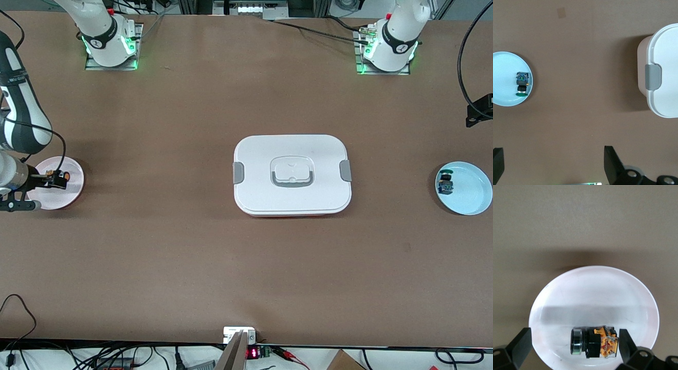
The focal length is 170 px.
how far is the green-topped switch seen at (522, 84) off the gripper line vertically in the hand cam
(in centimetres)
up 3.1 cm
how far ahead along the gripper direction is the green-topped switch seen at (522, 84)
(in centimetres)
about 38.7 cm
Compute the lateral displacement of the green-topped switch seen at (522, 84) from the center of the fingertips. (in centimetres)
left 13.0 cm
